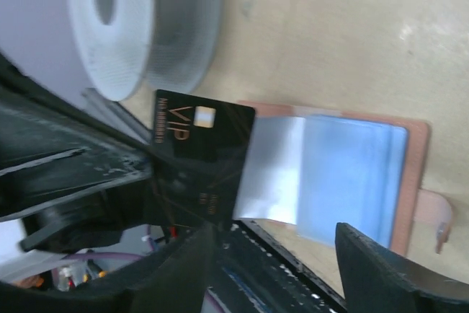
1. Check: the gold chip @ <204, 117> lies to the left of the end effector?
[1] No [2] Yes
2
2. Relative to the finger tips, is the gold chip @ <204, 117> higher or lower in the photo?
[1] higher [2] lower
1
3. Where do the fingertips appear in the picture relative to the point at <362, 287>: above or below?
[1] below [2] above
2
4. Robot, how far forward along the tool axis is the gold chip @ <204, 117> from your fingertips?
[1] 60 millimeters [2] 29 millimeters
1
